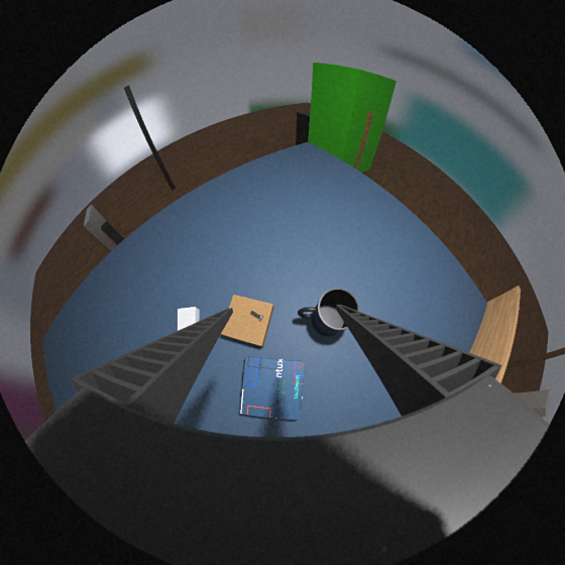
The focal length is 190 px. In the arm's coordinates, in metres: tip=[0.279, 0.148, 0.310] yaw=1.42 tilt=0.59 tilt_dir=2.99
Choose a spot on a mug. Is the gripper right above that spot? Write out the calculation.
Mug: at (330, 311)
Where the gripper would land: (285, 342)
Error right in the image ≈ 0.113 m
Error up in the image ≈ 0.070 m
Image right, in the arm's axes = (cos(yaw), sin(yaw)) = (cos(1.42), sin(1.42)) = (0.150, 0.989)
Image up, in the arm's axes = (-sin(yaw), cos(yaw)) = (-0.989, 0.150)
Move = error right * image right + error up * image up = 0.113 * (0.150, 0.989) + 0.070 * (-0.989, 0.150) = (-0.052, 0.122) m
New position = tip + move = (0.279, 0.148) + (-0.052, 0.122) = (0.227, 0.270) m
Length of the move = sqrt((-0.052)^2 + 0.122^2) = 0.133 m
Lined up (within 0.02 m)? 0.133 >= 0.02, so no
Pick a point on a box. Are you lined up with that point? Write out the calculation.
Box: at (247, 321)
Where the gripper would land: (285, 342)
Error right in the image ≈ -0.084 m
Error up in the image ≈ 0.045 m
Image right, in the arm's axes = (cos(yaw), sin(yaw)) = (cos(1.42), sin(1.42)) = (0.150, 0.989)
Image up, in the arm's axes = (-sin(yaw), cos(yaw)) = (-0.989, 0.150)
Move = error right * image right + error up * image up = -0.084 * (0.150, 0.989) + 0.045 * (-0.989, 0.150) = (-0.057, -0.076) m
New position = tip + move = (0.279, 0.148) + (-0.057, -0.076) = (0.222, 0.072) m
Length of the move = sqrt((-0.057)^2 + (-0.076)^2) = 0.095 m
Lined up (within 0.02 m)? 0.095 >= 0.02, so no
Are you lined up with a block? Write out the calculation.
Block: at (187, 317)
Where the gripper would land: (285, 342)
Error right in the image ≈ -0.244 m
Error up in the image ≈ 0.053 m
Image right, in the arm's axes = (cos(yaw), sin(yaw)) = (cos(1.42), sin(1.42)) = (0.150, 0.989)
Image up, in the arm's axes = (-sin(yaw), cos(yaw)) = (-0.989, 0.150)
Move = error right * image right + error up * image up = -0.244 * (0.150, 0.989) + 0.053 * (-0.989, 0.150) = (-0.089, -0.233) m
New position = tip + move = (0.279, 0.148) + (-0.089, -0.233) = (0.190, -0.085) m
Length of the move = sqrt((-0.089)^2 + (-0.233)^2) = 0.249 m
Lined up (within 0.02 m)? 0.249 >= 0.02, so no
